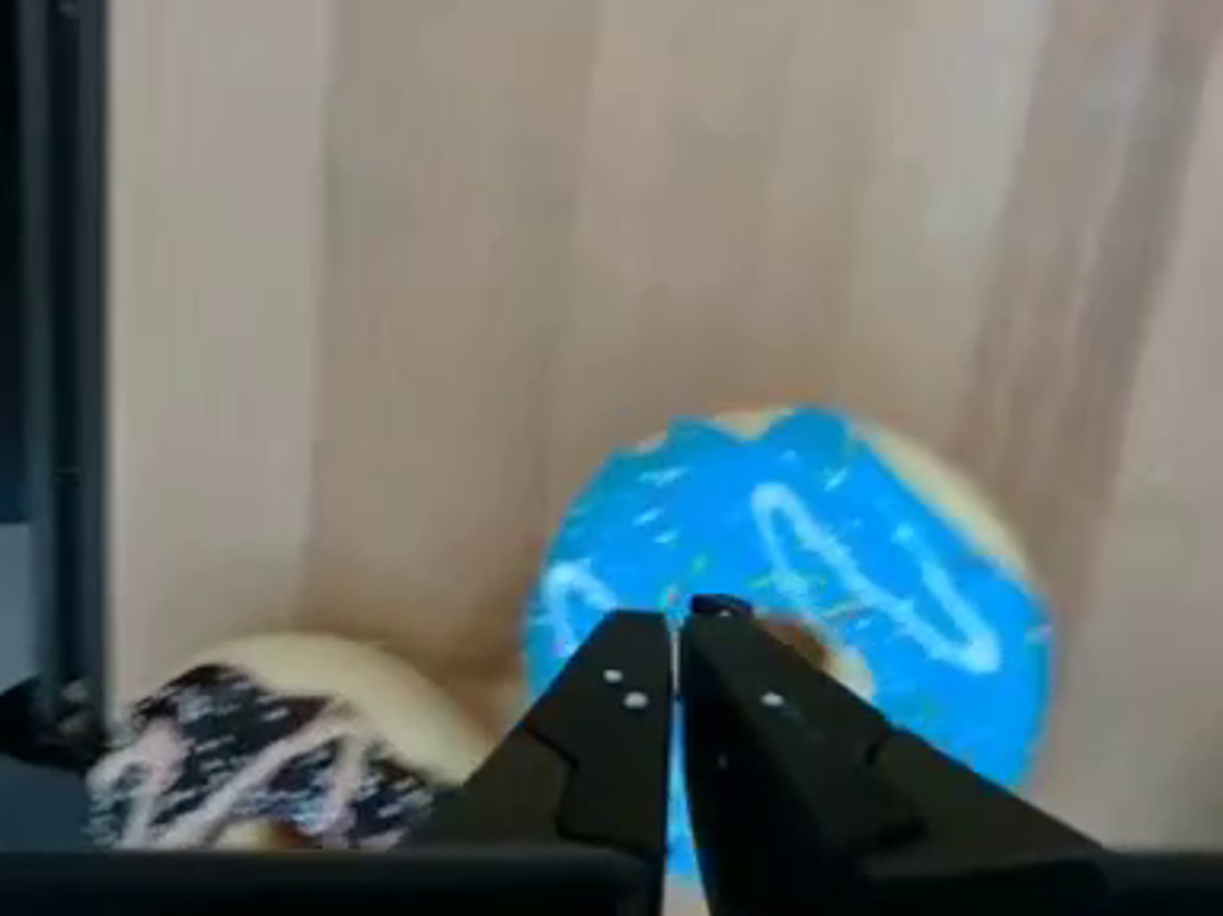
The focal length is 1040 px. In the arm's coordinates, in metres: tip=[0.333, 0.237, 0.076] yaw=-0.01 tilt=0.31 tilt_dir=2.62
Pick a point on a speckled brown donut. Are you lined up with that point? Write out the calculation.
Speckled brown donut: at (276, 748)
Spot straight below the gripper: (724, 517)
Error right in the picture ≈ -0.075 m
Error up in the picture ≈ -0.046 m
Picture right, in the arm's axes = (cos(yaw), sin(yaw)) = (cos(-0.01), sin(-0.01)) = (1.000, -0.010)
Picture up, in the arm's axes = (-sin(yaw), cos(yaw)) = (0.010, 1.000)
Move = error right × picture right + error up × picture up = -0.075 × (1.000, -0.010) + (-0.046) × (0.010, 1.000) = (-0.075, -0.045) m
Goal = tip + move = (0.333, 0.237) + (-0.075, -0.045) = (0.258, 0.192) m
Distance to move = √((-0.075)² + (-0.045)²) = 0.087 m
Lined up (within 0.02 m)? 0.087 ≥ 0.02, so no
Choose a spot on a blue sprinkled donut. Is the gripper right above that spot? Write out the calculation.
Blue sprinkled donut: at (803, 614)
Spot straight below the gripper: (724, 517)
Error right in the picture ≈ 0.013 m
Error up in the picture ≈ -0.013 m
Picture right, in the arm's axes = (cos(yaw), sin(yaw)) = (cos(-0.01), sin(-0.01)) = (1.000, -0.010)
Picture up, in the arm's axes = (-sin(yaw), cos(yaw)) = (0.010, 1.000)
Move = error right × picture right + error up × picture up = 0.013 × (1.000, -0.010) + (-0.013) × (0.010, 1.000) = (0.013, -0.013) m
Goal = tip + move = (0.333, 0.237) + (0.013, -0.013) = (0.346, 0.224) m
Distance to move = √(0.013² + (-0.013)²) = 0.018 m
Lined up (within 0.02 m)? 0.018 < 0.02, so yes
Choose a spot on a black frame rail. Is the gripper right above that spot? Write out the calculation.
Black frame rail: at (65, 295)
Spot straight below the gripper: (724, 517)
Error right in the picture ≈ -0.133 m
Error up in the picture ≈ 0.031 m
Picture right, in the arm's axes = (cos(yaw), sin(yaw)) = (cos(-0.01), sin(-0.01)) = (1.000, -0.010)
Picture up, in the arm's axes = (-sin(yaw), cos(yaw)) = (0.010, 1.000)
Move = error right × picture right + error up × picture up = -0.133 × (1.000, -0.010) + 0.031 × (0.010, 1.000) = (-0.133, 0.032) m
Goal = tip + move = (0.333, 0.237) + (-0.133, 0.032) = (0.200, 0.269) m
Distance to move = √((-0.133)² + 0.032²) = 0.137 m
Lined up (within 0.02 m)? 0.137 ≥ 0.02, so no
